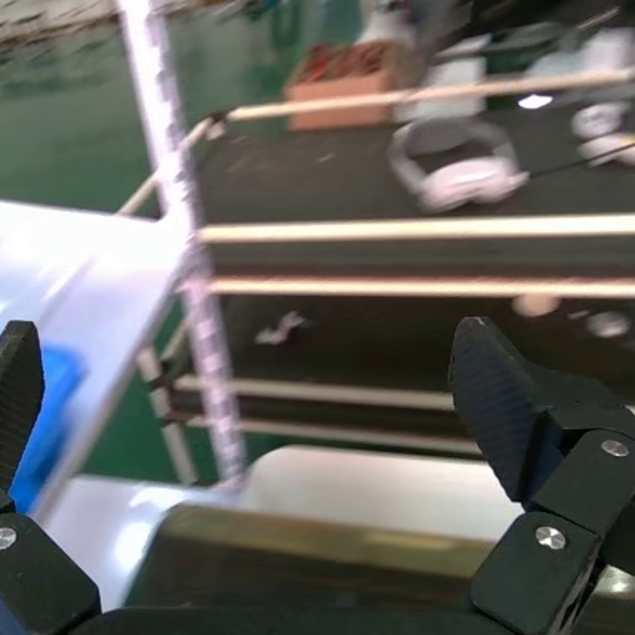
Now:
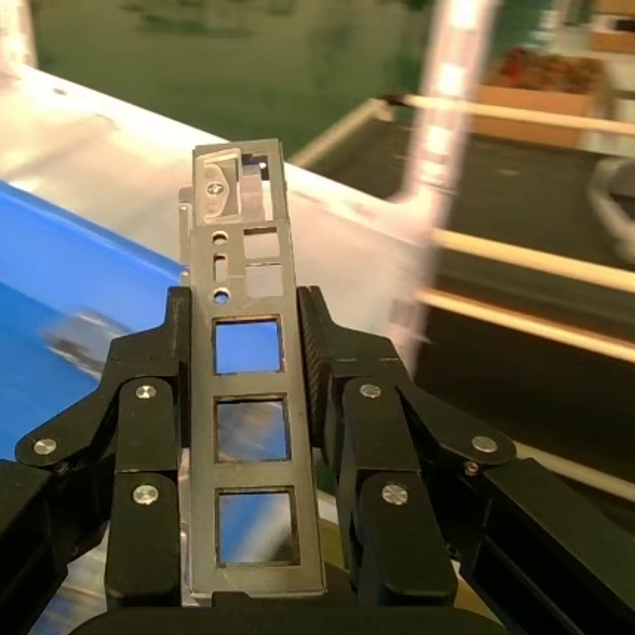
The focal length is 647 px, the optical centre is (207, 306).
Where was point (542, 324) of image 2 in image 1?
[367, 284]
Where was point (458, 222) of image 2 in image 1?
[282, 214]
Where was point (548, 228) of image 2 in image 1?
[360, 199]
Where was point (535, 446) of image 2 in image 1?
[409, 388]
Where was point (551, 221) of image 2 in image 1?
[362, 192]
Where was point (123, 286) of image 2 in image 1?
out of view
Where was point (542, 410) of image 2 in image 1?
[411, 357]
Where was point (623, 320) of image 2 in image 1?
[428, 262]
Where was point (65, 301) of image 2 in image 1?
out of view
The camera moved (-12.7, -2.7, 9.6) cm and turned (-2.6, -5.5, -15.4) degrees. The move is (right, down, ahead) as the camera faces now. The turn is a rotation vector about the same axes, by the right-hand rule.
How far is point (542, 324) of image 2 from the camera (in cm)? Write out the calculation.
Same point in image 1: (367, 284)
Lens distortion: small
With the camera's turn undone = (367, 284) rotated by (2.6, 5.5, 15.4) degrees = (438, 307)
Parallax in x = 438 - 542 = -104 px
Pixels from centre = 438 - 207 = 231 px
Depth = (focal length · move right - pixels from centre · move ahead) / parallax = (647 · (-12.7) - 231 · 9.6) / (-104) = (-8216.9 - 2217.6) / (-104) = -10434.5 / (-104) = 100.3 cm
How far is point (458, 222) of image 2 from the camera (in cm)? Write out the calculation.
Same point in image 1: (282, 214)
Lens distortion: small
With the camera's turn undone = (282, 214) rotated by (2.6, 5.5, 15.4) degrees = (372, 215)
Parallax in x = 372 - 458 = -86 px
Pixels from centre = 372 - 207 = 165 px
Depth = (focal length · move right - pixels from centre · move ahead) / parallax = (647 · (-12.7) - 165 · 9.6) / (-86) = (-8216.9 - 1584) / (-86) = -9800.9 / (-86) = 114.0 cm
